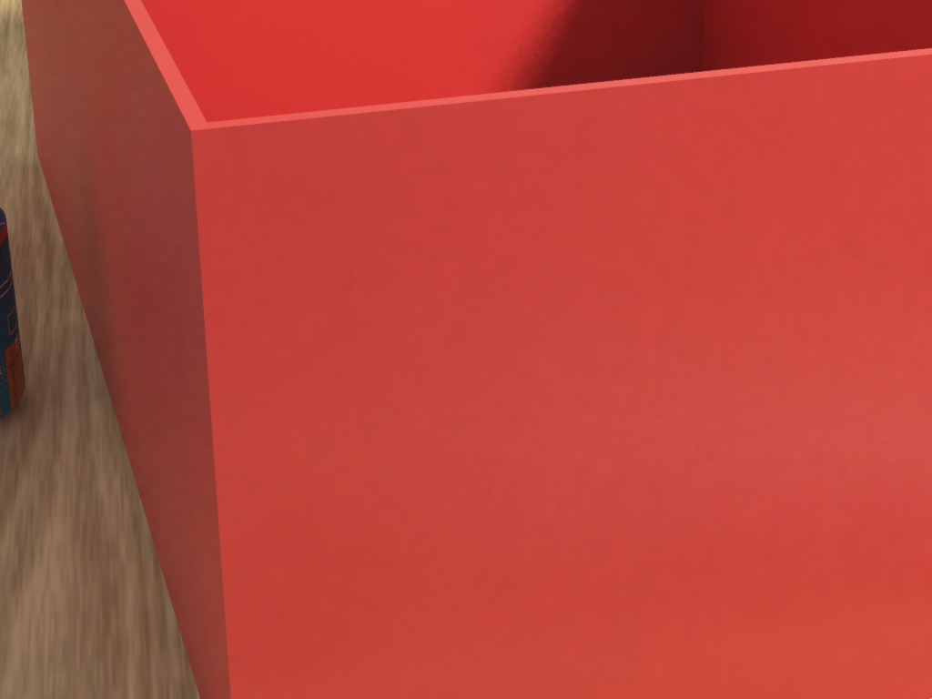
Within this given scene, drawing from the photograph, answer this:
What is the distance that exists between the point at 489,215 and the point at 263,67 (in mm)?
616

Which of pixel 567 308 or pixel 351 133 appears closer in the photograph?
pixel 351 133

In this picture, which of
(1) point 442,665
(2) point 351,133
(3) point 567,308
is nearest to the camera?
(2) point 351,133

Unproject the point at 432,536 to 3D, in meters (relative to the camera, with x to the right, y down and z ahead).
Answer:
(-0.009, 0.053, 0.566)

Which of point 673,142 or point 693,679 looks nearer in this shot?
point 673,142

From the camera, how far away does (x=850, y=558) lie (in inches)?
24.16

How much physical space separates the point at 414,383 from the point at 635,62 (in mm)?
676

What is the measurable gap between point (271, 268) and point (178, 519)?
0.153 m

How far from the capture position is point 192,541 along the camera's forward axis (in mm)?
612

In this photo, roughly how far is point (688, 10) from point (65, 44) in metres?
0.466

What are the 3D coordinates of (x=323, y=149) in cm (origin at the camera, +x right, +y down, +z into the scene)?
(-3.6, -5.1, 50.6)

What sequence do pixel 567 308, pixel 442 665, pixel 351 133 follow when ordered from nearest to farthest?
pixel 351 133 < pixel 567 308 < pixel 442 665

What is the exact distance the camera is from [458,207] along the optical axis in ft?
1.720

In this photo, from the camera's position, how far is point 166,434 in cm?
64.6

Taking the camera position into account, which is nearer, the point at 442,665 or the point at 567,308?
the point at 567,308

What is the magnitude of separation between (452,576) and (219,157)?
0.484ft

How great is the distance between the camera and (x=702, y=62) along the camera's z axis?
47.12 inches

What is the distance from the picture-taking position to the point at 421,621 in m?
0.577

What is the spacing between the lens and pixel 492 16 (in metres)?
1.146

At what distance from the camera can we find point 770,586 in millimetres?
609

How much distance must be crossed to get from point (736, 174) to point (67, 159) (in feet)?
1.434

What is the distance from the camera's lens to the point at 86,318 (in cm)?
91.3

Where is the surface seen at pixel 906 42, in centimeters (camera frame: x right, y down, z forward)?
(21.0, -14.7, 95.2)
